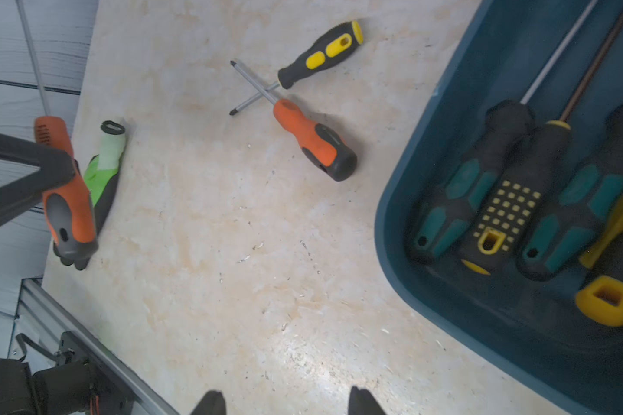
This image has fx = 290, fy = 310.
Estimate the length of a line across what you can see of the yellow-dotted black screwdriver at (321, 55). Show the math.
Physical size ≈ 10.1 cm
Edges: (273, 89), (360, 28)
Apparent size = √((360 - 273)² + (89 - 28)²) = 106 px
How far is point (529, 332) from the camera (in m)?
0.180
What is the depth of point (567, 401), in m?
0.128
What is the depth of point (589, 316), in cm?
14.6
